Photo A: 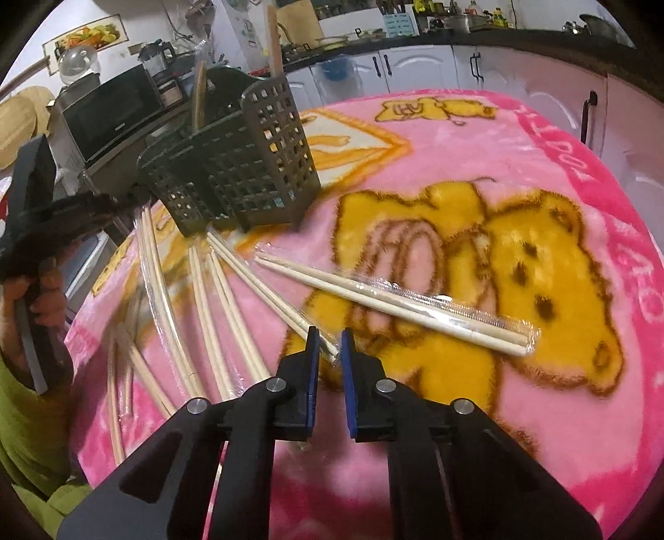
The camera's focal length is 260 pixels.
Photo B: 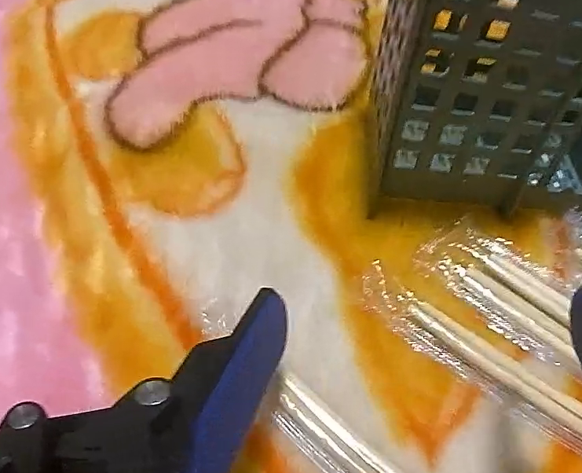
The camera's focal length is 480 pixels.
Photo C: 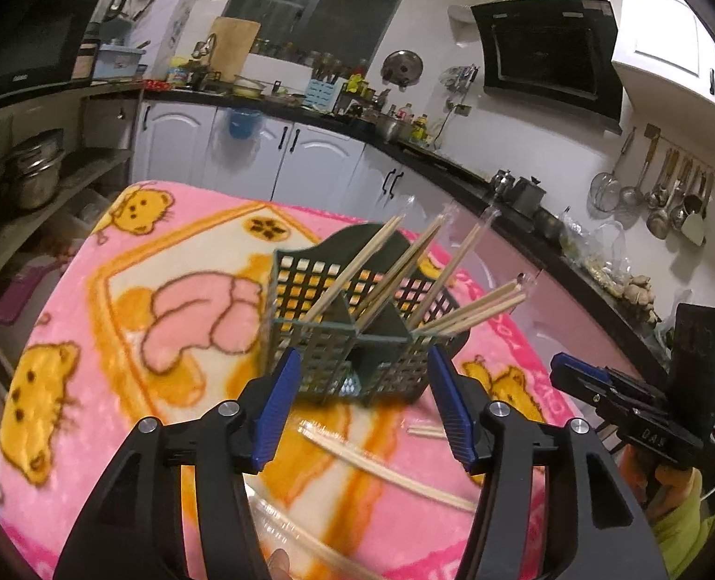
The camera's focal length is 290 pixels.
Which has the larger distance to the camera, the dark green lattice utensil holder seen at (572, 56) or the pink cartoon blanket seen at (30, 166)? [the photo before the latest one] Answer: It's the pink cartoon blanket.
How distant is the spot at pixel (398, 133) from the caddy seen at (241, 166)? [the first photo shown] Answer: That's roughly 0.219m.
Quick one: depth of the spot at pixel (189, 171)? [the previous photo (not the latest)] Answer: It's 0.200m away.
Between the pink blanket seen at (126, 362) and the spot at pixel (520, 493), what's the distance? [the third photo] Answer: ~0.303m
